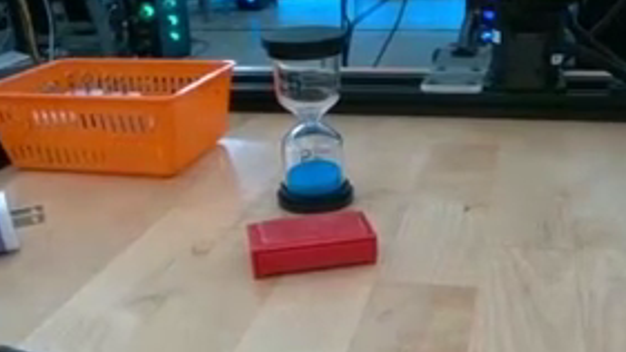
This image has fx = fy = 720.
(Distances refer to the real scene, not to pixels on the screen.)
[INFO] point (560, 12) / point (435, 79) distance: 11 centimetres
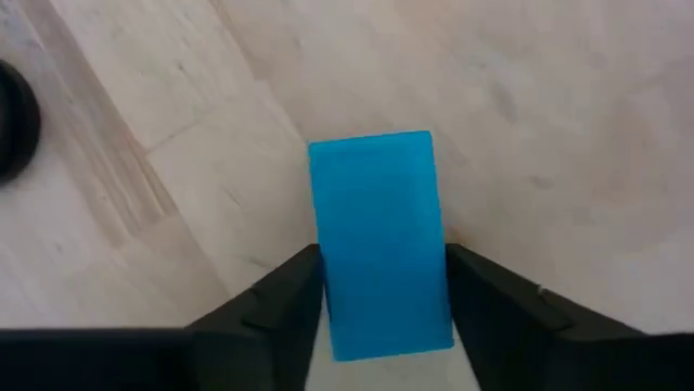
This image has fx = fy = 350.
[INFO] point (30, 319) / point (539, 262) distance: 17 centimetres
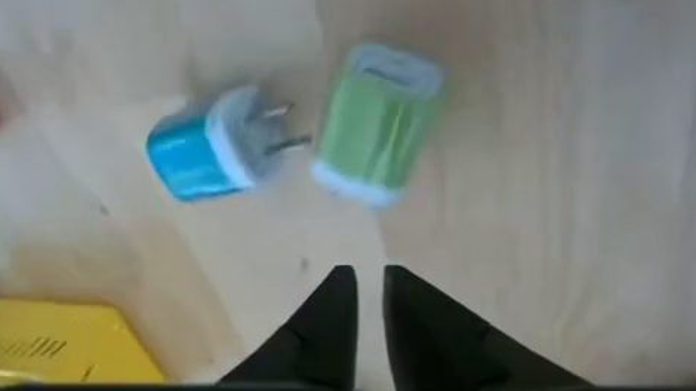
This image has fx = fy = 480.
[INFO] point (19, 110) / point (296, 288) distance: 15 centimetres
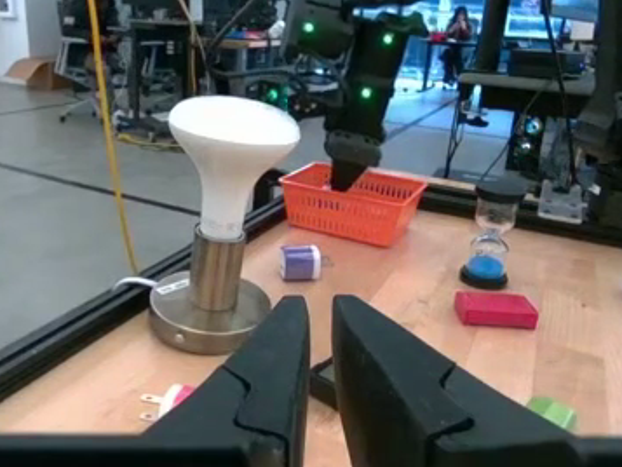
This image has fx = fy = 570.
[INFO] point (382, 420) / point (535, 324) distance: 46 centimetres
